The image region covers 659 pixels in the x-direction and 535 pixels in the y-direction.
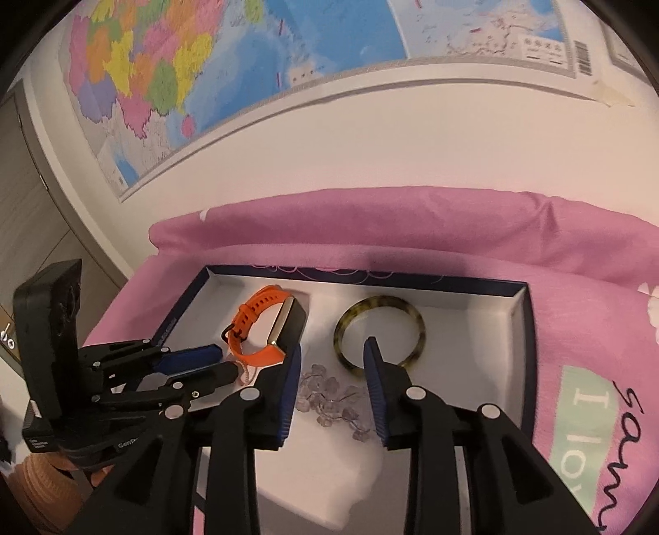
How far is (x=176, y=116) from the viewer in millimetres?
235

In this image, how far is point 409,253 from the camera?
0.183m

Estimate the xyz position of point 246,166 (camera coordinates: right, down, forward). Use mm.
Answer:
(-103, -143, 270)

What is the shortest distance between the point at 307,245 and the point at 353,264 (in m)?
0.064

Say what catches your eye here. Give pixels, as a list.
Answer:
- clear bead bracelet [329,398]

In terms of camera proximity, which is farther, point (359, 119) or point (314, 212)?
point (314, 212)

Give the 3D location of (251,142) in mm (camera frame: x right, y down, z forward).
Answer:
(-88, -159, 239)

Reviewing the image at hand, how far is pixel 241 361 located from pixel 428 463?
6.41 inches

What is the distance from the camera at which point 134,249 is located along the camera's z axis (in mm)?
776

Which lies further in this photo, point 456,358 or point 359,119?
point 359,119

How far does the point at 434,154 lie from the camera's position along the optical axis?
0.178 meters

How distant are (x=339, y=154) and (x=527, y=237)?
186 mm

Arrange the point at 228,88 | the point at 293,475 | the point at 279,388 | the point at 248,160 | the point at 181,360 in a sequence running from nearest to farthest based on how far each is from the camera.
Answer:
1. the point at 279,388
2. the point at 293,475
3. the point at 181,360
4. the point at 228,88
5. the point at 248,160

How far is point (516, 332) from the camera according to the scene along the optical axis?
125 mm

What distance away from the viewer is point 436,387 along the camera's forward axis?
13.0 centimetres

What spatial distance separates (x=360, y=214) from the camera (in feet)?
0.761

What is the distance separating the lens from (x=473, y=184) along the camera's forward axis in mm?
179
